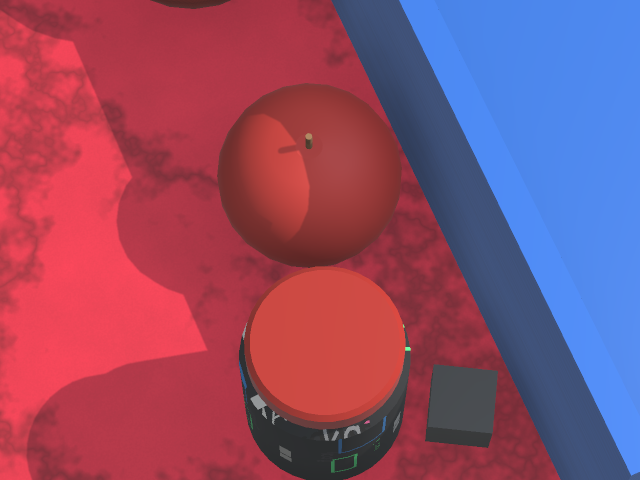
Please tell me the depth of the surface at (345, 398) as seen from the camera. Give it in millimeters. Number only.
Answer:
768
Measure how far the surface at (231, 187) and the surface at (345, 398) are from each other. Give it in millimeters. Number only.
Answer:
113
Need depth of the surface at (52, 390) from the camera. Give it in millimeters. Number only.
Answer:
868
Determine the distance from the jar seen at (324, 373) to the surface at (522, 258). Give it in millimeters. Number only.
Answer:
79
